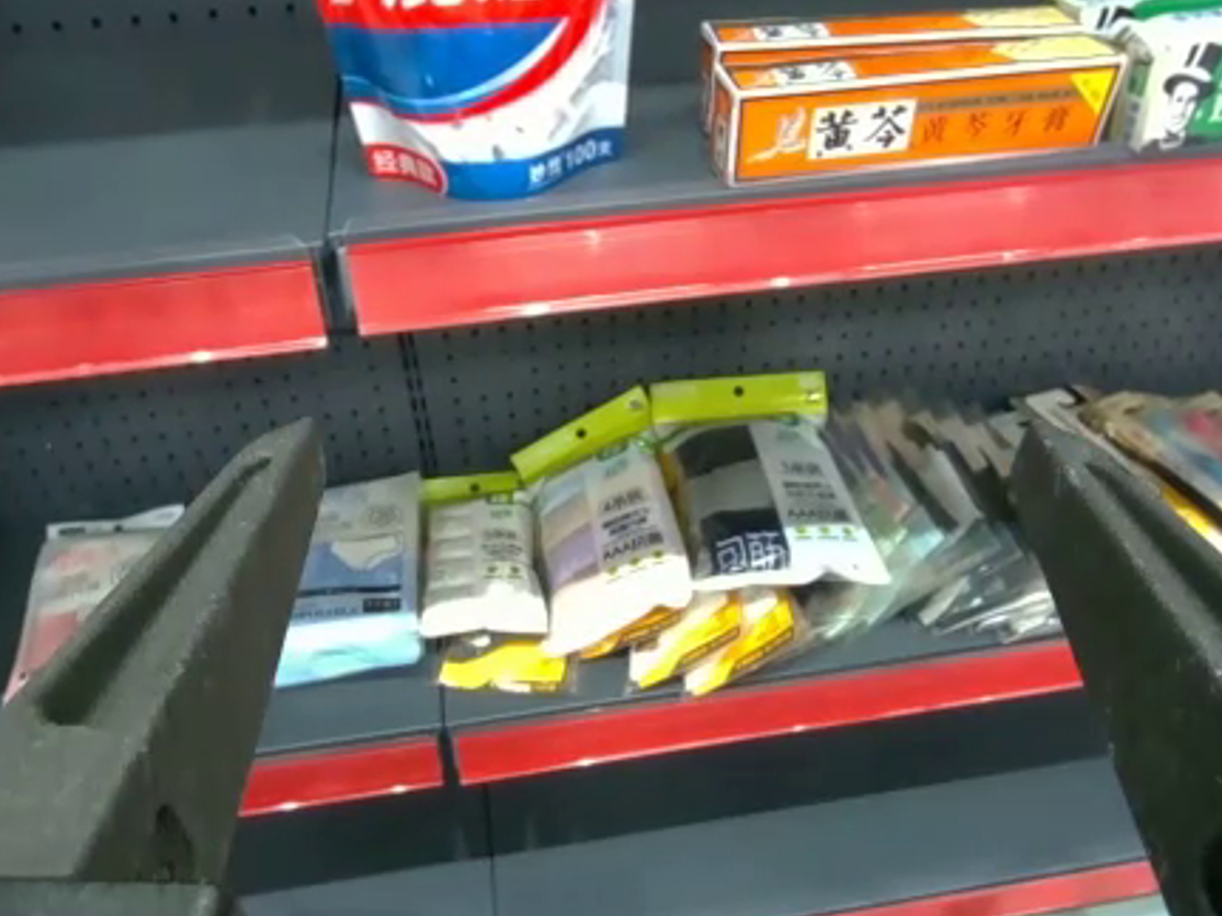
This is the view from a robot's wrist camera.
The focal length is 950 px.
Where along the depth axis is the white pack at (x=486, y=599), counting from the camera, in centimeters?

Depth: 72.9 centimeters.

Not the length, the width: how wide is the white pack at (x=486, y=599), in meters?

That'd be about 0.088 meters.

